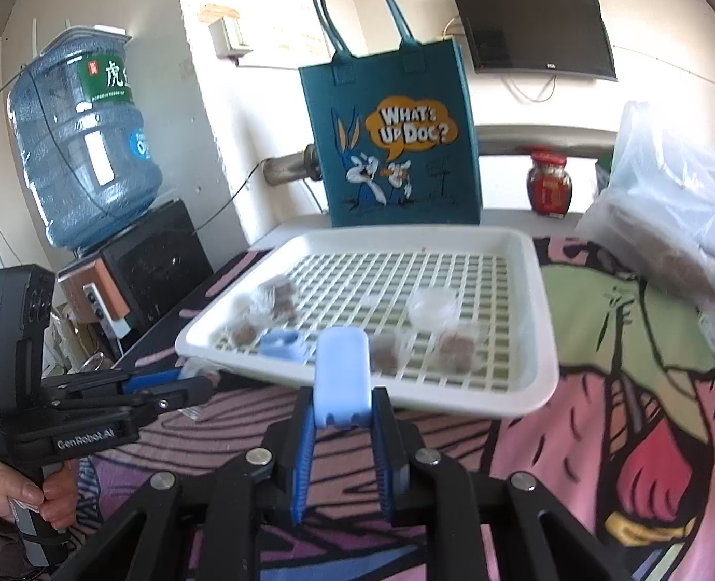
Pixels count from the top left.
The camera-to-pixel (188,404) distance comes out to 178 mm.
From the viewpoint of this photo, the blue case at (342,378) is 109 mm away.
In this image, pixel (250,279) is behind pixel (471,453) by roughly 198 mm.
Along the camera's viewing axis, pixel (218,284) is 447 mm out.
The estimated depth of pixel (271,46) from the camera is 607 mm.
